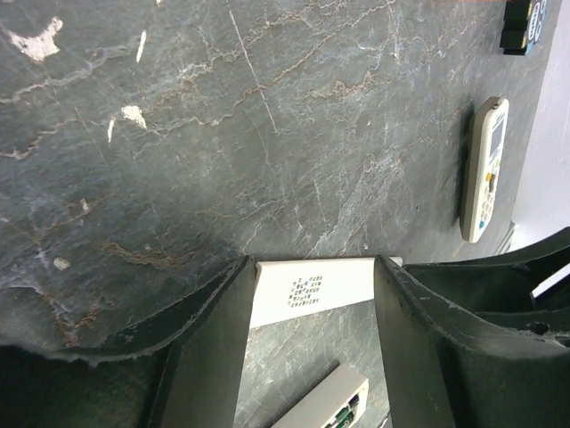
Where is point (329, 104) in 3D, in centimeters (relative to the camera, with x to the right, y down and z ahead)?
(1.9, -4.7, 16.5)

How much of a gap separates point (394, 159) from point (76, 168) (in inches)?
6.83

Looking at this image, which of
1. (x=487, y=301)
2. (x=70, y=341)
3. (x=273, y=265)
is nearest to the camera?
(x=70, y=341)

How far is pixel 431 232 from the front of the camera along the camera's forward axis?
31.5 centimetres

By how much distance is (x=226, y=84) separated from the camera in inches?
4.86

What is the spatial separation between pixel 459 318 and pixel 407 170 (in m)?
0.175

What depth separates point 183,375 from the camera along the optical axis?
0.240 feet

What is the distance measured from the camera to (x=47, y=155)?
0.093 meters

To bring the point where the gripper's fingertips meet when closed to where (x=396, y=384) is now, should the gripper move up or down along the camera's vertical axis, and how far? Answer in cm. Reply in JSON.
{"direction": "down", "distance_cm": 2.8}

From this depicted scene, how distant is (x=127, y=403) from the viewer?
5.6cm

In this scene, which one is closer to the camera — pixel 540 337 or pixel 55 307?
pixel 55 307

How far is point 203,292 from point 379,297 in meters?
0.058

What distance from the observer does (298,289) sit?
0.598 feet

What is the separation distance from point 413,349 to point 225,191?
80 mm

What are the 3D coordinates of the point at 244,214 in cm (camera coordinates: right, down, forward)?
(-1.5, 0.0, 14.6)

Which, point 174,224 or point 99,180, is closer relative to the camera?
point 99,180

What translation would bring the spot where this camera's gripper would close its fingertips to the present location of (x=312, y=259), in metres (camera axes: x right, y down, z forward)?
(0.003, 0.003, 0.039)

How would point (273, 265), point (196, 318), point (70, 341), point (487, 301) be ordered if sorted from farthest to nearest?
point (487, 301)
point (273, 265)
point (70, 341)
point (196, 318)

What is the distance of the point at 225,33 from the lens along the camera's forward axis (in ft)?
0.388

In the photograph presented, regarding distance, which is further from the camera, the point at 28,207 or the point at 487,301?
the point at 487,301

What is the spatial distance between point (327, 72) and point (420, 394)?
0.125 metres

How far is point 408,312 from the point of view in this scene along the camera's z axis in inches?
3.55

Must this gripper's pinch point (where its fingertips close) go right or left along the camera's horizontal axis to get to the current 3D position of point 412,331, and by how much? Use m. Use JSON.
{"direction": "right", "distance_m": 0.019}

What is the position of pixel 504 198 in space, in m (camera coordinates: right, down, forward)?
(0.308, -0.022, 0.514)

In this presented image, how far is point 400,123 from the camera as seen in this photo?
218mm

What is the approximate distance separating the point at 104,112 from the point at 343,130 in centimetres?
10.7

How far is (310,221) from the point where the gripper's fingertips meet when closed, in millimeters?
34
